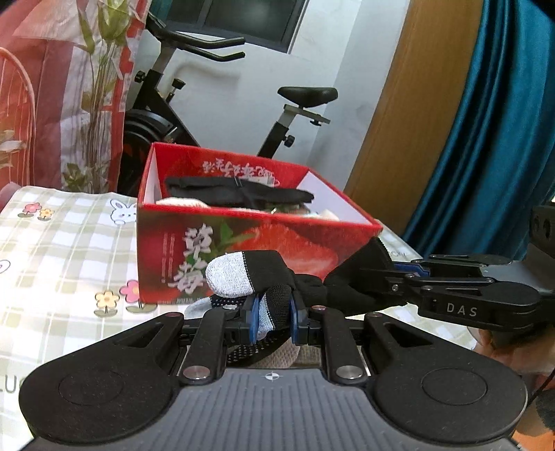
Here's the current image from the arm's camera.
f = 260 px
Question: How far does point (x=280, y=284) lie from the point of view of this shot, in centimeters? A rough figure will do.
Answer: 15 centimeters

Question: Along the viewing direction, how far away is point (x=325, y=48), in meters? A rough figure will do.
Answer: 1.07 meters

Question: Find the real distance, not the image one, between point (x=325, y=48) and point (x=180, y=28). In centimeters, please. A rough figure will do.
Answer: 78 centimeters

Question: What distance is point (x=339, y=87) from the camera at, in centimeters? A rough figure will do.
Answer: 111 centimeters

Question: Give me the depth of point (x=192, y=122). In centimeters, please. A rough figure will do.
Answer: 119 centimeters

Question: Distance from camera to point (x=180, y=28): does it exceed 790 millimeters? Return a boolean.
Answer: true

